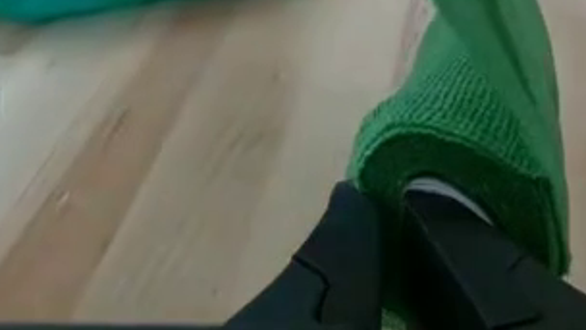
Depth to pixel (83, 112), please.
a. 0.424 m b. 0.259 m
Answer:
b
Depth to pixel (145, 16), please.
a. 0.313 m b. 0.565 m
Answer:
a
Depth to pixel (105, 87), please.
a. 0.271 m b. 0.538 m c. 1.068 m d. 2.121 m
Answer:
a
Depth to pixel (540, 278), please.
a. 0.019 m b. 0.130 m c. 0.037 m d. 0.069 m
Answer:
d
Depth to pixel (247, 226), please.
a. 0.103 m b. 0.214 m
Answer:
b
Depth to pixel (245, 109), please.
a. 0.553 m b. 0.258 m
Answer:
b
